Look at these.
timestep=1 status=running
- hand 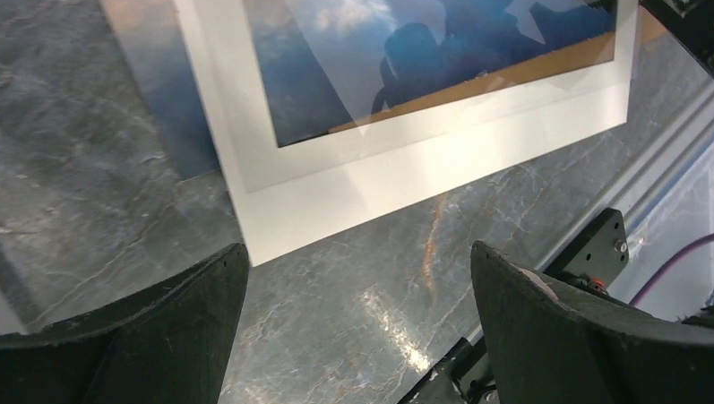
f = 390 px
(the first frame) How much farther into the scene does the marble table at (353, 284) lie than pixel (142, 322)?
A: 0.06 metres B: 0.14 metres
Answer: B
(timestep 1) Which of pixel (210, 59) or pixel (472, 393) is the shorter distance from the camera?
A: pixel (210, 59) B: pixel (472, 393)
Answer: A
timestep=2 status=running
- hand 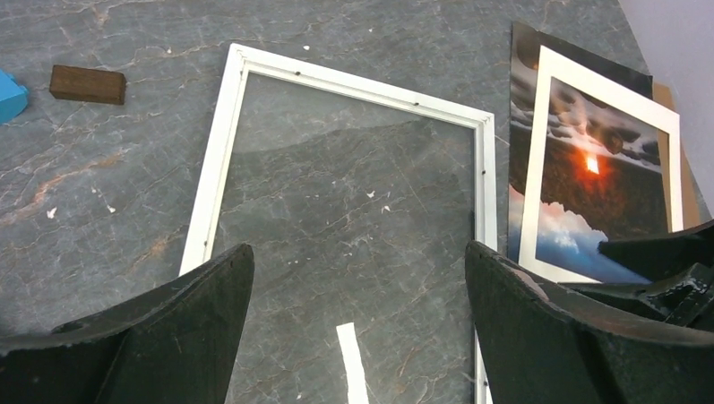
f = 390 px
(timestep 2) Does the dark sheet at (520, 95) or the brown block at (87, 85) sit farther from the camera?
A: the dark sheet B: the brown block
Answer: A
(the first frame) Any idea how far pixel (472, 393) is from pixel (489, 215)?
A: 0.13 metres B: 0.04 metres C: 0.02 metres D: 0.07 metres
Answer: A
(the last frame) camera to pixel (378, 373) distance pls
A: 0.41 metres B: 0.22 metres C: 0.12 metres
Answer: A
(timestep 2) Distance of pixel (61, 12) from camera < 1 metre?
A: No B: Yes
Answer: B
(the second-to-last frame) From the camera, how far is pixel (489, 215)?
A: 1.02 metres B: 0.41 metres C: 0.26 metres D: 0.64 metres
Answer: C
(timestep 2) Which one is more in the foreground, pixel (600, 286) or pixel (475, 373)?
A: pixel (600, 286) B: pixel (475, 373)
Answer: A
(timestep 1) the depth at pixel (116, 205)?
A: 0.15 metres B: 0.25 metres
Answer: A
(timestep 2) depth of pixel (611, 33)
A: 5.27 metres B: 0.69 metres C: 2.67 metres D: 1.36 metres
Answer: B
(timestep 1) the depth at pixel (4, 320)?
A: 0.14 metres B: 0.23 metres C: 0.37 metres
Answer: A
